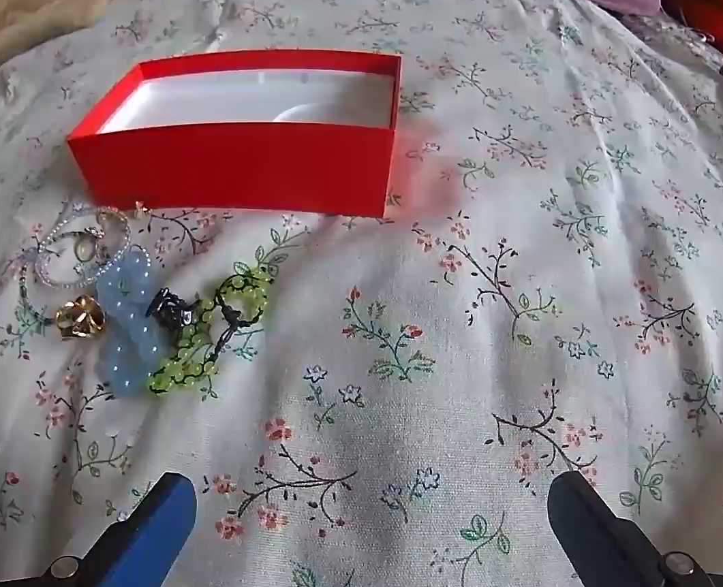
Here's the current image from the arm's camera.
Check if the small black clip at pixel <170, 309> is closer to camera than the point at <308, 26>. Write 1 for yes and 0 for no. 1
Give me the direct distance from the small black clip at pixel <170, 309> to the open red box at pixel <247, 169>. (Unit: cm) Straight line: 8.0 cm.
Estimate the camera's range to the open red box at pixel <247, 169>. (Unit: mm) 204 mm.
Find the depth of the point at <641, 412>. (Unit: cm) Approximately 16.6 cm.
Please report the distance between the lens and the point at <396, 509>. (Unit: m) About 0.143 m from the camera.
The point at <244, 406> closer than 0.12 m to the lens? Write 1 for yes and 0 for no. 0
